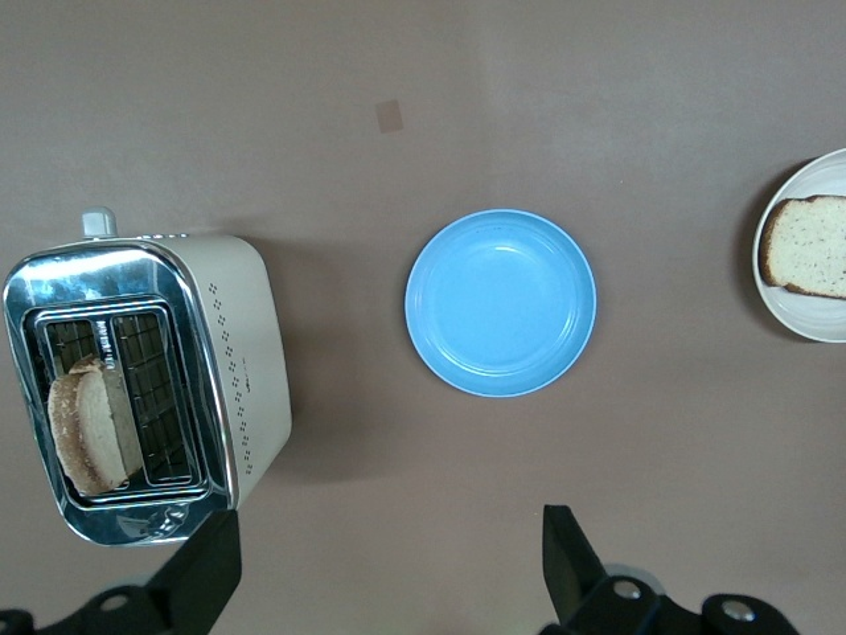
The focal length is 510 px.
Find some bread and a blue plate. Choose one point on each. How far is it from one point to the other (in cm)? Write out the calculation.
Bread: pixel (803, 238), depth ≈ 51.9 cm
Blue plate: pixel (500, 294), depth ≈ 54.6 cm
Difference across the image ≈ 31.1 cm
Depth difference = 54.6 − 51.9 = 2.7 cm
Distance = √(difference across the image² + depth difference²) = √(31.1² + 2.7²) = 31.2 cm
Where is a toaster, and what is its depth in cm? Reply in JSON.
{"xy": [175, 311], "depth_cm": 38.2}
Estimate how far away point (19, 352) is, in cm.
39.1
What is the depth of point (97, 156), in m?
0.538
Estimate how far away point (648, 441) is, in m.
0.583
